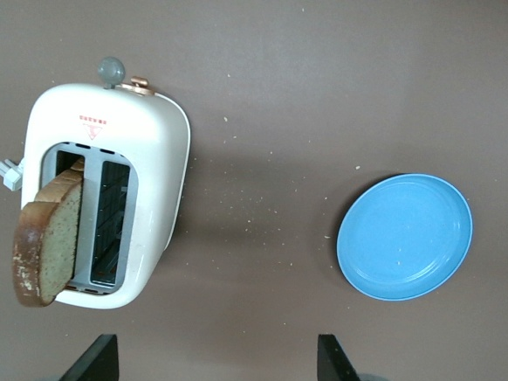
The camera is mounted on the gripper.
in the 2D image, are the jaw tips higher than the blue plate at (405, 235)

no

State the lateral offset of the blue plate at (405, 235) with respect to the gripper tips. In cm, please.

25.8 centimetres right

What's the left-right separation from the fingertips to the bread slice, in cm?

14.4 centimetres left

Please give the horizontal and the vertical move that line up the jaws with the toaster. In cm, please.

8.8 centimetres left, 12.1 centimetres up

